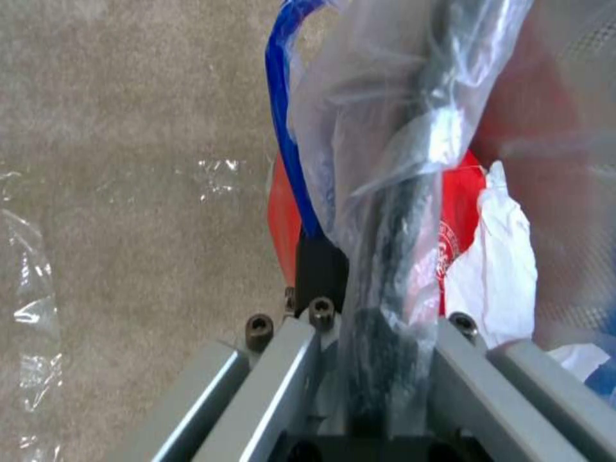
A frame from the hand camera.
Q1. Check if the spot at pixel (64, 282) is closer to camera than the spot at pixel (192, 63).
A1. yes

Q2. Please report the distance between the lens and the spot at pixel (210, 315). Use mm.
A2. 431mm

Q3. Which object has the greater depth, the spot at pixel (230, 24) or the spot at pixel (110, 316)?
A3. the spot at pixel (230, 24)

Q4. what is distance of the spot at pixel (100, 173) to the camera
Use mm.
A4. 403mm

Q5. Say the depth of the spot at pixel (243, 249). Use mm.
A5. 449mm

